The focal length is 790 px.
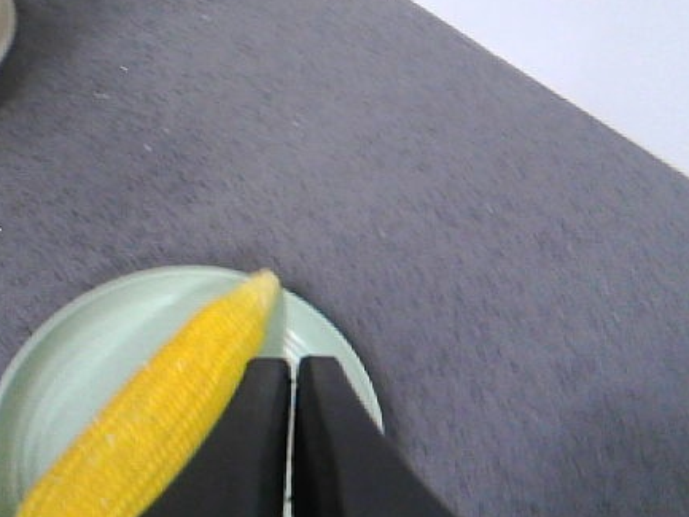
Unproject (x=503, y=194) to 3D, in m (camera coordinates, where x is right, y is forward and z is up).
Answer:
(0.109, 0.549, 0.044)

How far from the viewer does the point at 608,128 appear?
1.992ft

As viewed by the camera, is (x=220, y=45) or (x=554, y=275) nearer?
(x=554, y=275)

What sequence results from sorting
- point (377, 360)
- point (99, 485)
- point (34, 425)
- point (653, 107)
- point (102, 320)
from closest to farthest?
point (99, 485) < point (34, 425) < point (102, 320) < point (377, 360) < point (653, 107)

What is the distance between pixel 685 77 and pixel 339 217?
10.20 inches

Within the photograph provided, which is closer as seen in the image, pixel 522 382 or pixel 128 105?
pixel 522 382

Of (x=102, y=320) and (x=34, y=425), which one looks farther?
(x=102, y=320)

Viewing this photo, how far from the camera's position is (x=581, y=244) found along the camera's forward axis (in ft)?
1.75

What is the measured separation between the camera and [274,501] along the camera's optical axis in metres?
0.09

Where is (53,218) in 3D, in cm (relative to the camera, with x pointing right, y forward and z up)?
(-17.6, 47.0, 2.4)

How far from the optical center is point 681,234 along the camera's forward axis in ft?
1.82

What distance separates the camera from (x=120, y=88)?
54.3cm

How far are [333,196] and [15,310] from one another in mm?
209

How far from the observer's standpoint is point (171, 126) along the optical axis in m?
0.53

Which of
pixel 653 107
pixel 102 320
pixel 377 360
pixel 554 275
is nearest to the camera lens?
pixel 102 320

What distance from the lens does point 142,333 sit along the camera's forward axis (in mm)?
425

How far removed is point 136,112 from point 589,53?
33.3cm

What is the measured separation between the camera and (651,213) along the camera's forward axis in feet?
1.84

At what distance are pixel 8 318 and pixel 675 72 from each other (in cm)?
46.1

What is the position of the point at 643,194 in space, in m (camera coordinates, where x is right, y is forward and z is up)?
(0.210, 0.572, 0.046)

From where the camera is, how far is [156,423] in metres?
0.37

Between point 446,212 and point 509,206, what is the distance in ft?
0.15

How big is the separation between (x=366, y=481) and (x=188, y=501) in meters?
0.02
